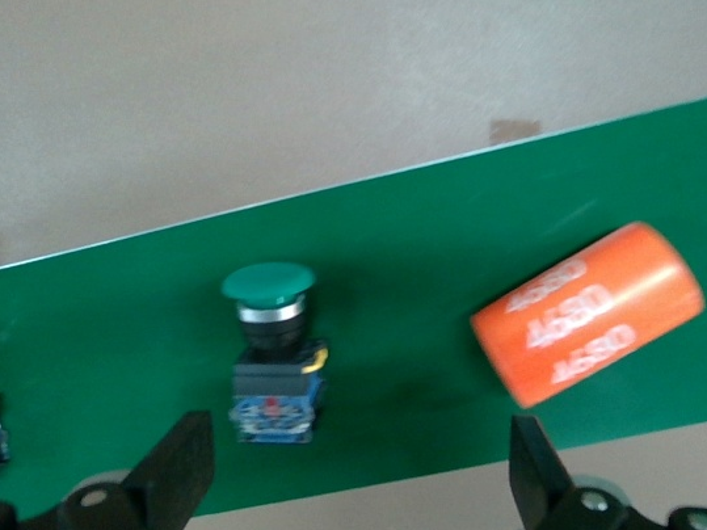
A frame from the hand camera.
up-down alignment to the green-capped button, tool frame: Up by 3 cm
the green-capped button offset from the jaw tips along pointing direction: 6 cm
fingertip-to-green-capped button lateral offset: Left by 5 cm
